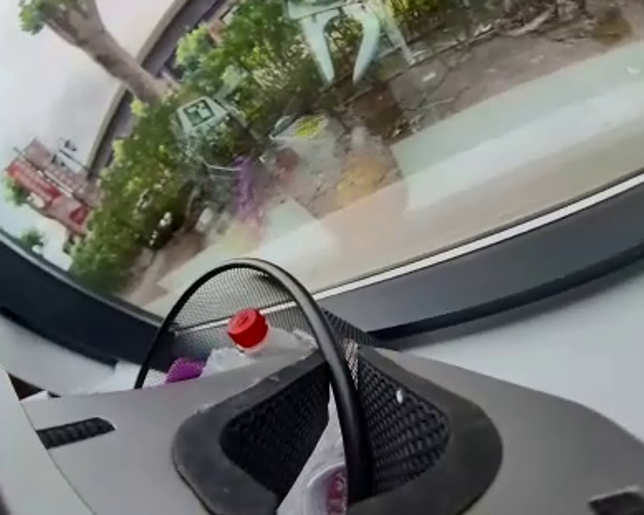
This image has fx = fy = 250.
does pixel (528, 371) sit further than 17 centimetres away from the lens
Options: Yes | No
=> Yes
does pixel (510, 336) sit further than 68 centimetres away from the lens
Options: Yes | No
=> No
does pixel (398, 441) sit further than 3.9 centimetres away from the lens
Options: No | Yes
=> Yes
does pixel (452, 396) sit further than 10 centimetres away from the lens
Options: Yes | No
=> No
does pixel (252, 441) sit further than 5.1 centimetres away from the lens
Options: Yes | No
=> Yes
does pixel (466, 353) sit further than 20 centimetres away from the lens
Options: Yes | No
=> Yes
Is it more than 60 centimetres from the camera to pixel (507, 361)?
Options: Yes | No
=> No
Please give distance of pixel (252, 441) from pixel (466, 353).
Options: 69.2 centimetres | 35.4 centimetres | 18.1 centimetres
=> 35.4 centimetres
